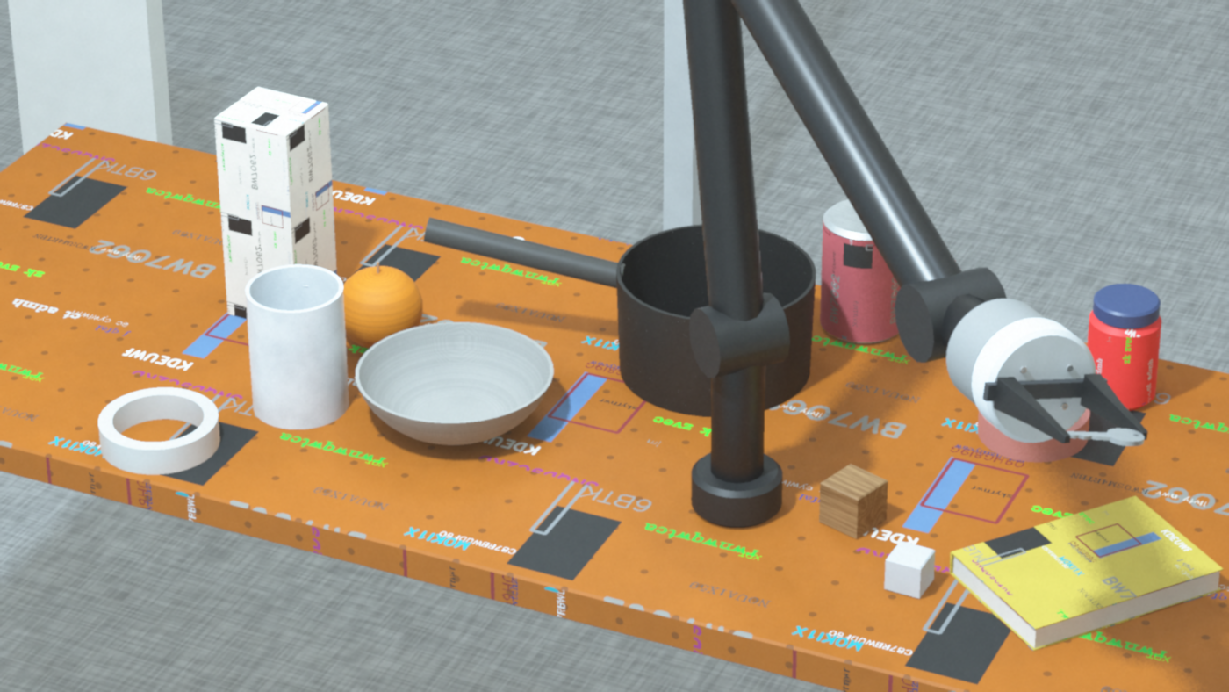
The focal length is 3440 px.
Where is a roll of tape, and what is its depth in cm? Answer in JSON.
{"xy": [160, 451], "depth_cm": 281.3}
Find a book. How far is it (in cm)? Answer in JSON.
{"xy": [1085, 573], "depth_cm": 265.8}
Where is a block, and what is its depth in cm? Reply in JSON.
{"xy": [909, 569], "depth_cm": 265.4}
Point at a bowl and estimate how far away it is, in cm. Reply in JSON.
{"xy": [454, 381], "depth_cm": 293.4}
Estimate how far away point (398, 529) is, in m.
2.752
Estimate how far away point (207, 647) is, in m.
3.905
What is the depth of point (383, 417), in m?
2.833
